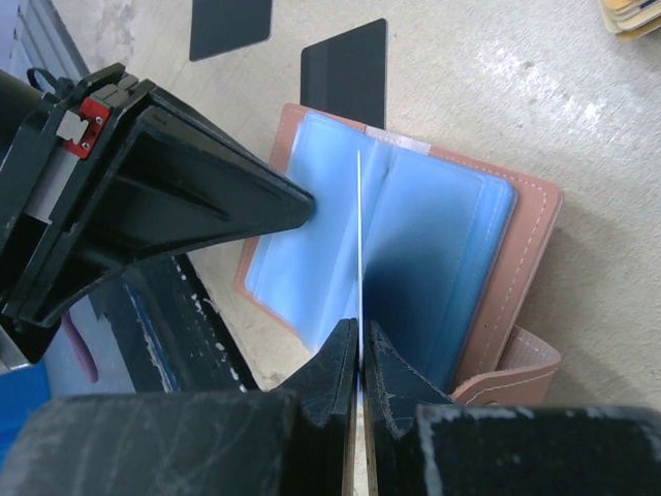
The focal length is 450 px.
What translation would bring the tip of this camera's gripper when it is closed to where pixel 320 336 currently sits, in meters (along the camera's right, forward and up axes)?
(-0.014, 0.052, -0.011)

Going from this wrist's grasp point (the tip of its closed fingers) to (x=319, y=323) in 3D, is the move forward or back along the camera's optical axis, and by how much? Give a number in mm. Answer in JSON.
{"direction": "forward", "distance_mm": 53}

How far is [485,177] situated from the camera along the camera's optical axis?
139mm

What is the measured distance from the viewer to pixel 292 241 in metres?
0.214

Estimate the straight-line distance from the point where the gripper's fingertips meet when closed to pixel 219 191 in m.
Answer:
0.084

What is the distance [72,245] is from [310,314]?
9.7cm

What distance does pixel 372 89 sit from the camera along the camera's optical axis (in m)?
0.193

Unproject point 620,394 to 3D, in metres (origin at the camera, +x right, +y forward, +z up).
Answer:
(0.086, 0.126, -0.044)

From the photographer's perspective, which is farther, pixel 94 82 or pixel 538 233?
pixel 94 82

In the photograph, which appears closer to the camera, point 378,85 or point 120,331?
point 378,85

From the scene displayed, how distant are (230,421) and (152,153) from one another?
0.517 feet

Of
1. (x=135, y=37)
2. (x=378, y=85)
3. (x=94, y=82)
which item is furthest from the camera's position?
(x=135, y=37)

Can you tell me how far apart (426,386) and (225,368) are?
204 mm

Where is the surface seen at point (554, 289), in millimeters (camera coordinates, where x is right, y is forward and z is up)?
(72, 139, -14)

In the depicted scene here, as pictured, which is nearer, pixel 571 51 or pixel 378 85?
pixel 571 51

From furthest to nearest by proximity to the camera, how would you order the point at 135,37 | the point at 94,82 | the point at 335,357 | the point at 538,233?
the point at 135,37 > the point at 94,82 > the point at 538,233 > the point at 335,357

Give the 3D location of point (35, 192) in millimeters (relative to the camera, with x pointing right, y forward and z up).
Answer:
(-98, 156, 18)

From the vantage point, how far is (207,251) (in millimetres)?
290

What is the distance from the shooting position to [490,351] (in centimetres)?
14.0

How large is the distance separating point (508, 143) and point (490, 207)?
0.029m

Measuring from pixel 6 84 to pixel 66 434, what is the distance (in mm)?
178

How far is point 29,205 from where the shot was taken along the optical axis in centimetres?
15.8

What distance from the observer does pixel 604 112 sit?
0.129 meters

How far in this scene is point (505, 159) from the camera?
0.495 feet

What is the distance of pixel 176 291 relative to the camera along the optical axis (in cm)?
30.9

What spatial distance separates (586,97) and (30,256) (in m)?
0.201

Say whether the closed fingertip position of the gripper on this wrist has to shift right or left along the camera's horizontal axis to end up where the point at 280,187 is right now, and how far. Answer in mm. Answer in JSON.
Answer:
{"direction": "left", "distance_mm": 31}
